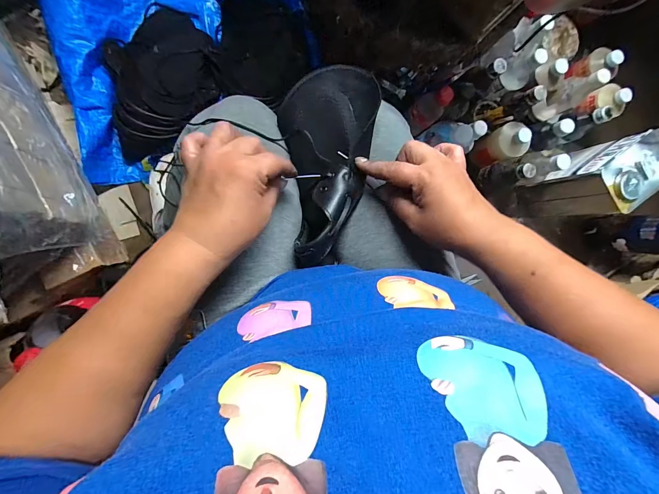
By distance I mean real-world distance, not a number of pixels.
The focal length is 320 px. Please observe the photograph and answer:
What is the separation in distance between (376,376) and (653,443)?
0.365 ft

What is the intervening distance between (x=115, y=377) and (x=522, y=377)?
0.265m

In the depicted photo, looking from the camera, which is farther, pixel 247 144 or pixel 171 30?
pixel 171 30

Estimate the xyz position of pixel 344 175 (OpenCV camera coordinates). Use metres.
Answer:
(0.016, -0.073, 0.332)

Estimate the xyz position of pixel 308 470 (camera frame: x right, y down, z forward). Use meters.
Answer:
(-0.008, 0.087, 0.126)

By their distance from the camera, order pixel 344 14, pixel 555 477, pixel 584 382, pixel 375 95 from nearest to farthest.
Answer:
pixel 555 477 < pixel 584 382 < pixel 375 95 < pixel 344 14

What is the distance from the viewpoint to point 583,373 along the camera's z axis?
0.497 feet

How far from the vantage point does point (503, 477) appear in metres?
0.125

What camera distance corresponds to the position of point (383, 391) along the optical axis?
0.493ft

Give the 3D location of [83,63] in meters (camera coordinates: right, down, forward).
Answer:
(-0.451, -0.337, 0.593)

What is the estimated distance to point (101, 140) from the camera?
641 millimetres

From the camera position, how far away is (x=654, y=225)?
700 millimetres

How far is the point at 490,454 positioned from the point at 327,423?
0.219 ft

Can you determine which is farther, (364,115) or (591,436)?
(364,115)

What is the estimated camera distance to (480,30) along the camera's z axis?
0.466 m

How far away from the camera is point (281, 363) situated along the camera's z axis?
0.168 metres

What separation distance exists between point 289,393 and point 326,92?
0.297m

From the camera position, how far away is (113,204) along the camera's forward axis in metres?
0.693

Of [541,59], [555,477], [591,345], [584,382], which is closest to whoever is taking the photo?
[555,477]

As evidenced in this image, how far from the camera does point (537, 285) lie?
263mm

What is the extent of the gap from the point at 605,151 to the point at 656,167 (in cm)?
8.7

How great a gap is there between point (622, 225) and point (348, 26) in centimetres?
80.6

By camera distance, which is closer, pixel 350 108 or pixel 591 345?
pixel 591 345
